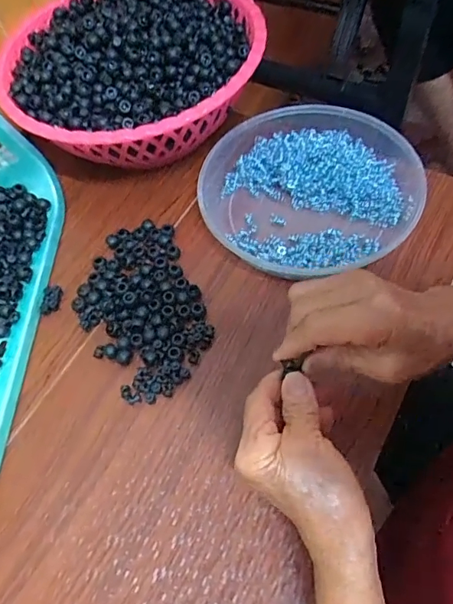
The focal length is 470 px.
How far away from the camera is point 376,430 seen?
16.20 inches

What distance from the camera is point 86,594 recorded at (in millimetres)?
364

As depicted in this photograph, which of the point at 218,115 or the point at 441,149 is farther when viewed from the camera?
the point at 441,149

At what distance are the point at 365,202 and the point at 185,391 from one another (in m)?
0.287

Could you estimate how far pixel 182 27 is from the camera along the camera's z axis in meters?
0.549

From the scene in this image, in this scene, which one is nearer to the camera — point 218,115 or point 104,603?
point 104,603

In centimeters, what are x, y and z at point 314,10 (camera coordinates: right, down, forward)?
(13.5, -44.7, 72.5)

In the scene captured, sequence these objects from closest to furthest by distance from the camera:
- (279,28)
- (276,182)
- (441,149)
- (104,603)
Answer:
(104,603) → (276,182) → (279,28) → (441,149)

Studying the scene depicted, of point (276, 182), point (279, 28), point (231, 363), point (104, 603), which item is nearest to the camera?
point (104, 603)

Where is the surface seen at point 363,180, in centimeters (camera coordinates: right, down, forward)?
(15.2, -13.4, 52.5)

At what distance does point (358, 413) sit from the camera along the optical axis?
41.5cm

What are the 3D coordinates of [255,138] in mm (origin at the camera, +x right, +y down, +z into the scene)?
(35, -198, 573)

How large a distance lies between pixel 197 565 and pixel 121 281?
0.267m

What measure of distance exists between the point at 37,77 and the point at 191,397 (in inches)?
15.26

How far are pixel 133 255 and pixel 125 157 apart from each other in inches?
4.36

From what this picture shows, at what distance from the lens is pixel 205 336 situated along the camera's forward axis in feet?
1.494

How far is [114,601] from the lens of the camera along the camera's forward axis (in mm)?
360

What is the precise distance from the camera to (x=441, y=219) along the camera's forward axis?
524 mm

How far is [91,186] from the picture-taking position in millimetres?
588

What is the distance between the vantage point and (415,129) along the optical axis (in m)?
1.101

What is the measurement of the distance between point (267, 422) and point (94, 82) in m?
0.415

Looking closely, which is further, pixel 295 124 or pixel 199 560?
pixel 295 124
